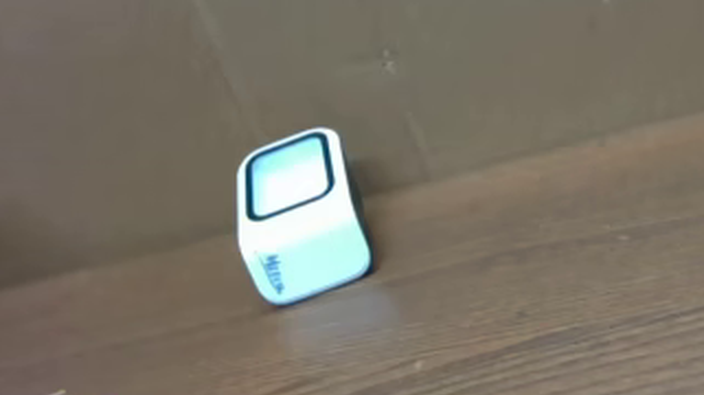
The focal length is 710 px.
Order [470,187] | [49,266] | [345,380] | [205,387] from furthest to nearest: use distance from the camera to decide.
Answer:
[49,266] → [470,187] → [205,387] → [345,380]

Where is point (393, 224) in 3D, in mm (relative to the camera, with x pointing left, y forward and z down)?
(-38, 616, 24)

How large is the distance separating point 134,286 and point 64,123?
0.580ft

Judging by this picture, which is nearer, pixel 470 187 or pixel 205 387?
pixel 205 387

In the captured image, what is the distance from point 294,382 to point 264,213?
14.3cm

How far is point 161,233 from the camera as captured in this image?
790 mm

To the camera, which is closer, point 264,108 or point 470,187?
point 470,187

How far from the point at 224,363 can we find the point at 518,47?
34.2 cm

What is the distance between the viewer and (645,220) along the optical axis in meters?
0.463

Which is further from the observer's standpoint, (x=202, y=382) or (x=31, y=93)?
(x=31, y=93)

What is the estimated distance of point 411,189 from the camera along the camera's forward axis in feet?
2.198

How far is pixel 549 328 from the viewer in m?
0.407

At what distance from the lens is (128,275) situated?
0.759 m

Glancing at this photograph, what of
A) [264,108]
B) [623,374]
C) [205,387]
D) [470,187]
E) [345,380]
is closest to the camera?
[623,374]

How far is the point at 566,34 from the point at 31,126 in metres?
0.533

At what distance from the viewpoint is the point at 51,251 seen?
84.3 cm

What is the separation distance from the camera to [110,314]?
68.3 cm

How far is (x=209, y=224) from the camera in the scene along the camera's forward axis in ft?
2.517

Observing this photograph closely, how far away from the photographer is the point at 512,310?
43.5cm

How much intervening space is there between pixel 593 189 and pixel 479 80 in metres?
0.148

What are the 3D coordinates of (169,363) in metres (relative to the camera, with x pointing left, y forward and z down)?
(0.132, 0.556, 0.123)

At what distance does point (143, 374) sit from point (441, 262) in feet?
0.777

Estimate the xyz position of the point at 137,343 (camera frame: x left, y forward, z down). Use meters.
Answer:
(0.170, 0.609, 0.118)
